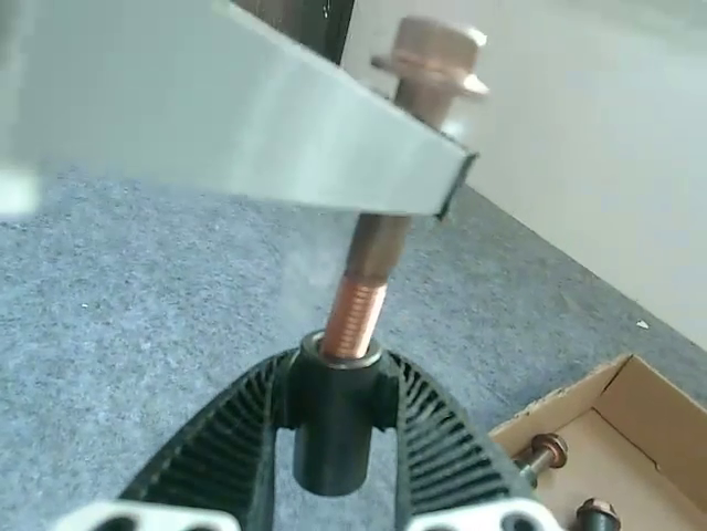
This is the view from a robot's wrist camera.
Operator: 52 cm — is the point at (236, 365) closer than that to the camera? (Y/N)
Robot: Y.
Operator: Depth reading at the black cylindrical sleeve at (329, 443)? Tell me briefly.
Robot: It's 11.4 cm away.
Operator: Estimate depth: the point at (106, 422). Tell me briefly.
Robot: 24.1 cm from the camera.
Operator: So how far away from us is the point at (189, 314) in this picture? Tell me briefly.
Robot: About 31.3 cm from the camera.
Operator: Based on this photo, what's the distance between the black cylindrical sleeve at (329, 443) and the point at (415, 498)? Tell me briefly.
Robot: Somewhere around 3.8 cm.
Operator: distance from camera to the point at (618, 103)? Tell me briefly.
Robot: I'd estimate 44.6 cm.
Operator: Depth order question: does the point at (333, 475) come after the point at (415, 498) going away from the camera? (Y/N)
Robot: Y.
Operator: Report the depth value at the point at (561, 303). Tell me briefly.
Robot: It's 43.5 cm away.
